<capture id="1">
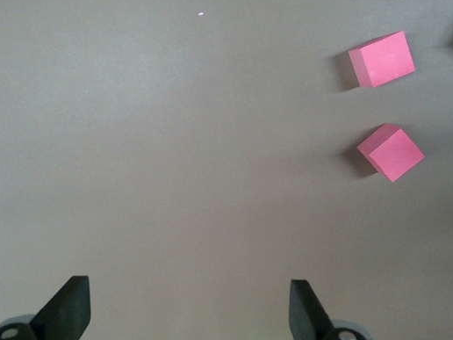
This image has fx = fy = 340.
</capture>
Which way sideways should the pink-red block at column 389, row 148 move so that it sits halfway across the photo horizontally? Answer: left
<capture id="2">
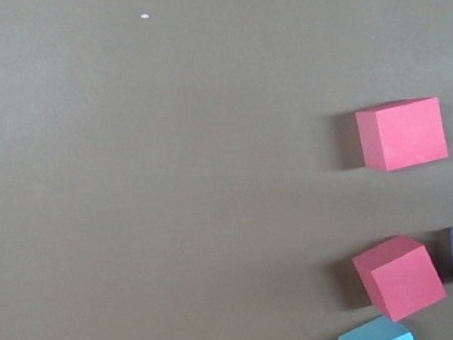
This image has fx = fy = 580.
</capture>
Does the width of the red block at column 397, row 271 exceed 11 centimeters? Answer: no
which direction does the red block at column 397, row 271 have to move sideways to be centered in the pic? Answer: left
